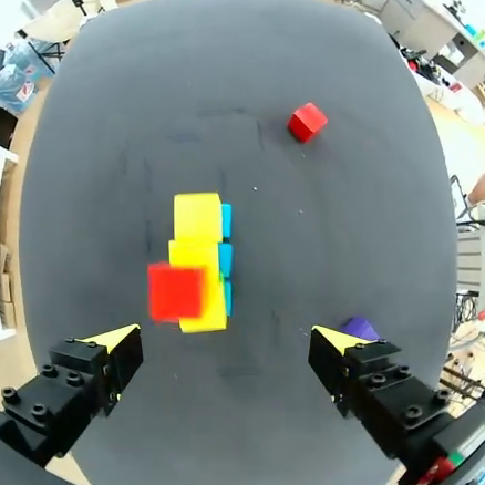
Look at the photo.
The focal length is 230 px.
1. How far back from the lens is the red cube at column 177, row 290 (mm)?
Looks like 123 mm.
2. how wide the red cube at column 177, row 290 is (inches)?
It's about 1.2 in across.
